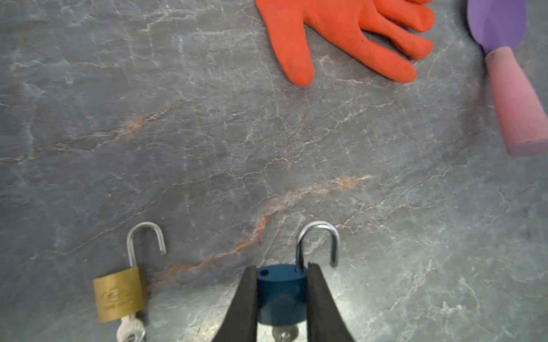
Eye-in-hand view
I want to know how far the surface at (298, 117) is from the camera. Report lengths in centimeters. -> 16 centimeters, roughly.
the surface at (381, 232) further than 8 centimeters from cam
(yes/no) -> yes
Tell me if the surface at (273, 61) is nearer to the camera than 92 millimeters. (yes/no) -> no
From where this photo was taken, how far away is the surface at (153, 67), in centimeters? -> About 15 centimeters.
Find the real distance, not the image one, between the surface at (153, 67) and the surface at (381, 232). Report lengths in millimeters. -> Estimated: 214 millimeters.
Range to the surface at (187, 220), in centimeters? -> Depth: 13 centimeters.
